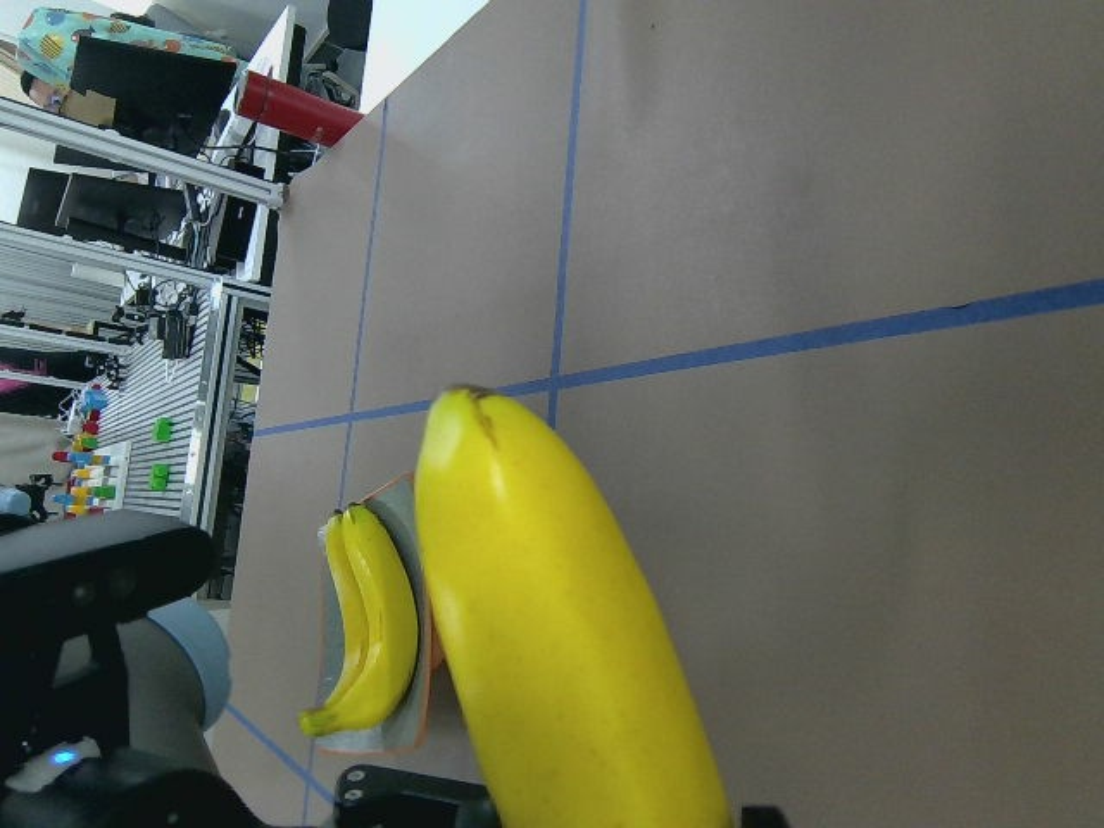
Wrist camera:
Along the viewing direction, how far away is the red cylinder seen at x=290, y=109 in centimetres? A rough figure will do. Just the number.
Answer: 113
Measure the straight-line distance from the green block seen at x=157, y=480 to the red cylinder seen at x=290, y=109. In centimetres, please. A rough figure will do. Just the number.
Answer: 113
